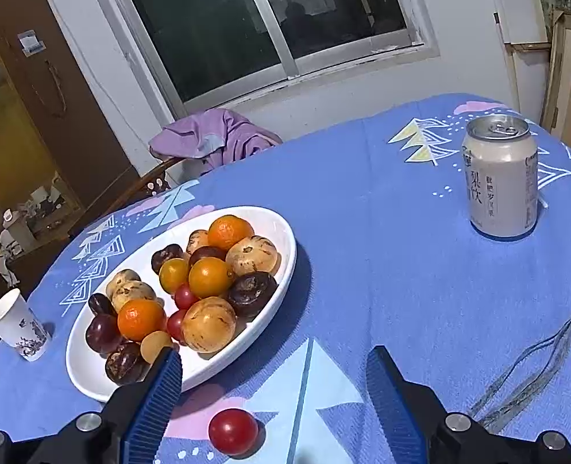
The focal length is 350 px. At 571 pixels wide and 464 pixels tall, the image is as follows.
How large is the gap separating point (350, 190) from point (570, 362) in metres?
0.303

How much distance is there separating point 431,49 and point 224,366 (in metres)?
1.382

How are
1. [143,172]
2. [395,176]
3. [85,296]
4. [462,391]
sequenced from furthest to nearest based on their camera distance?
[143,172]
[85,296]
[395,176]
[462,391]

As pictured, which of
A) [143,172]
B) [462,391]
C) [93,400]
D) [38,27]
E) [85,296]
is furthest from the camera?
[143,172]

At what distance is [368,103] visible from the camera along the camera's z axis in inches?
51.46

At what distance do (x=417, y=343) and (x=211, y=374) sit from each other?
14.4 centimetres

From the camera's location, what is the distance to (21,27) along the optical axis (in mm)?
913

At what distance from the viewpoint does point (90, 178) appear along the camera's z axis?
1240mm

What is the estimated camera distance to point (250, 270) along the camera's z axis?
0.980 feet

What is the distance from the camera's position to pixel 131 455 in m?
0.064

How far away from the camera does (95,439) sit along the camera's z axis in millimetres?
62

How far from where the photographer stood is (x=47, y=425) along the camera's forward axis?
0.260 metres

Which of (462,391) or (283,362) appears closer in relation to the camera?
(462,391)

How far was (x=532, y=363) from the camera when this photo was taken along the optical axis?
165 millimetres

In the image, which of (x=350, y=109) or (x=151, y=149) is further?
(x=350, y=109)

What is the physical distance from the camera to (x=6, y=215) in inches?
42.93

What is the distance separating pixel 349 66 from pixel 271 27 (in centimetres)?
35.3

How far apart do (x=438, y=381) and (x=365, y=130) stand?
0.432 metres

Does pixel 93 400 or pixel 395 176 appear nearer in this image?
pixel 93 400

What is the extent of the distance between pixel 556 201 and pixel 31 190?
76.71 inches

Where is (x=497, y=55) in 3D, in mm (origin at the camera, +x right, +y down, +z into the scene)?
(840, -721, 1096)

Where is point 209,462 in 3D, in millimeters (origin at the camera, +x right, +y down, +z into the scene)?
(-49, 150, 192)

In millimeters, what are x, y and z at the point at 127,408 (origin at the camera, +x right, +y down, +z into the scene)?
(-41, 44, 76)
